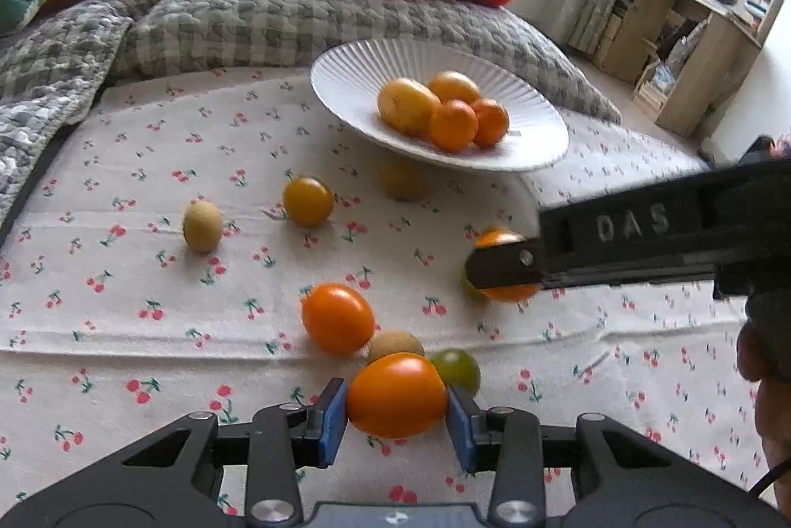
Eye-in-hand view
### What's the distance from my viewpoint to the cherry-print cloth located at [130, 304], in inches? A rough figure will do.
7 inches

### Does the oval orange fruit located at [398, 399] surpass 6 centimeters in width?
no

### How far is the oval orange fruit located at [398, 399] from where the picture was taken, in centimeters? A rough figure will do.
14 centimeters

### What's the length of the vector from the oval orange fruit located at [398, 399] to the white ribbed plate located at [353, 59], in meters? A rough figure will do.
0.31 meters

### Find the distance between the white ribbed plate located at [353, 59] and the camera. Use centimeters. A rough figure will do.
32 centimeters

